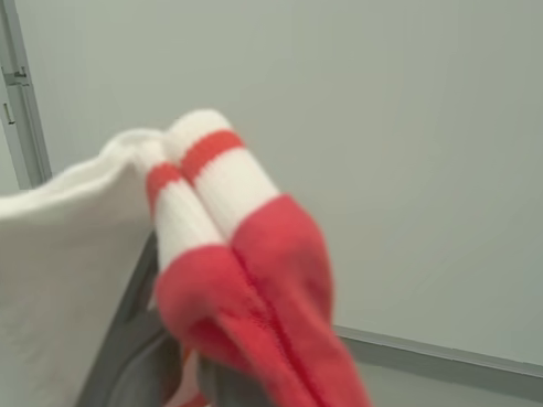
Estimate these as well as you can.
**Compute the depth of the surface at (358,277) in camera coordinates.**
roughly 85.9 cm

**Estimate the camera's range to the surface at (211,202).**
roughly 8.5 cm

**If I drew a straight line from the surface at (375,194) to the surface at (211,202), how long would it be?**
roughly 72.6 cm

**What's the camera's distance to the surface at (539,83)?**
roughly 67.8 cm

**What depth would a depth sensor at the camera report for the surface at (362,266)?**
roughly 84.9 cm

**depth of the surface at (500,50)**
roughly 67.6 cm

